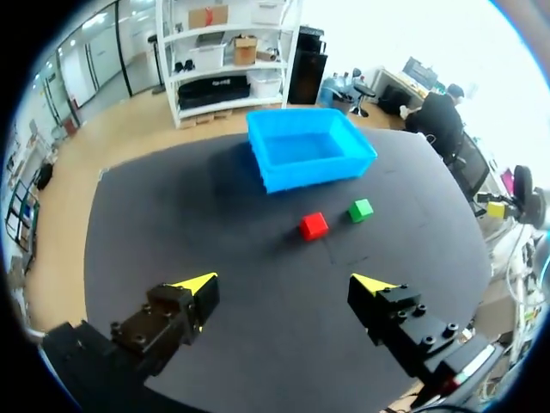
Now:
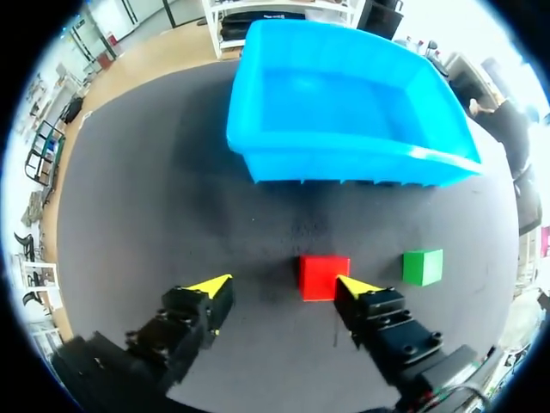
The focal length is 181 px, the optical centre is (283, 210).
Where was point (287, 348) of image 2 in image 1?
[309, 271]
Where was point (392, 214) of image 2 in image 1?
[334, 195]
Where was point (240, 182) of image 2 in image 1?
[259, 196]
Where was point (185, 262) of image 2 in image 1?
[240, 240]
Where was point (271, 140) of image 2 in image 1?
[280, 168]
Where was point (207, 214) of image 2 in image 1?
[247, 213]
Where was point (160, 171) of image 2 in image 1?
[209, 199]
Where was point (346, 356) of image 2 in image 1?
[345, 270]
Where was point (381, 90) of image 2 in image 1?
[314, 137]
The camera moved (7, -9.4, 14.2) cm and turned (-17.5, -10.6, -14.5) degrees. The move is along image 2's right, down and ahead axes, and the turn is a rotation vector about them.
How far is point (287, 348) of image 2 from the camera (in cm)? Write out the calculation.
Match in image 1: (309, 271)
Lens distortion: too large to triangulate
Depth ~ 12.3 cm
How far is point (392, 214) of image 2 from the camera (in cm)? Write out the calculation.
Match in image 1: (334, 195)
Lens distortion: too large to triangulate
Depth ~ 14.6 cm
